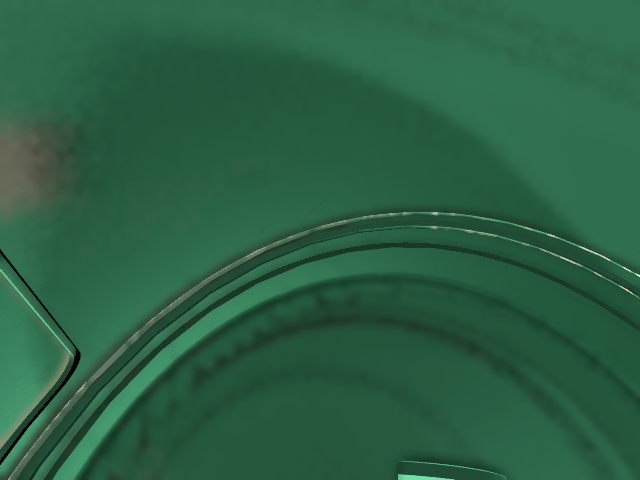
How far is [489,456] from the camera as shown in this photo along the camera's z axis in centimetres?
21.4

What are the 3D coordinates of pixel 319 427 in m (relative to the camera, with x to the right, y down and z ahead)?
(0.000, 0.089, 0.203)

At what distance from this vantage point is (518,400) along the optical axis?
0.23m

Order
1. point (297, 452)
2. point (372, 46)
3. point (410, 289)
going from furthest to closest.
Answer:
point (410, 289)
point (297, 452)
point (372, 46)

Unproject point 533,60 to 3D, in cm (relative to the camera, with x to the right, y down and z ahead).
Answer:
(6.5, -5.4, 13.0)

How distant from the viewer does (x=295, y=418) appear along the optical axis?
202mm

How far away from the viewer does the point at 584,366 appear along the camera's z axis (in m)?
0.25

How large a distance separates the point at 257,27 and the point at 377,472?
192 millimetres

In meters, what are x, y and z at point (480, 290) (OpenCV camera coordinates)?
(0.097, 0.031, 0.259)

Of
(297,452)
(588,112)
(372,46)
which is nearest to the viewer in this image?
(372,46)

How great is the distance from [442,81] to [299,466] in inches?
6.63

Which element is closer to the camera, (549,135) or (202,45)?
(202,45)

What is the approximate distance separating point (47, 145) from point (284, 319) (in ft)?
0.57

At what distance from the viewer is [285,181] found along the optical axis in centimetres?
13.6

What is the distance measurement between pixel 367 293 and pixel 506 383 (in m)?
0.09

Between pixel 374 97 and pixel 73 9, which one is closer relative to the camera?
pixel 73 9

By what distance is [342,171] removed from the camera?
14.9 cm

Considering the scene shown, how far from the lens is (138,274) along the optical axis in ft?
0.38

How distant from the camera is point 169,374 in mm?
199

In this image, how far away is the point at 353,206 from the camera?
0.18m

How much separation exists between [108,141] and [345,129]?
7.2 cm

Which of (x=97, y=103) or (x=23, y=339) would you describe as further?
(x=23, y=339)

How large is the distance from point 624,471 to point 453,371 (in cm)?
10.2
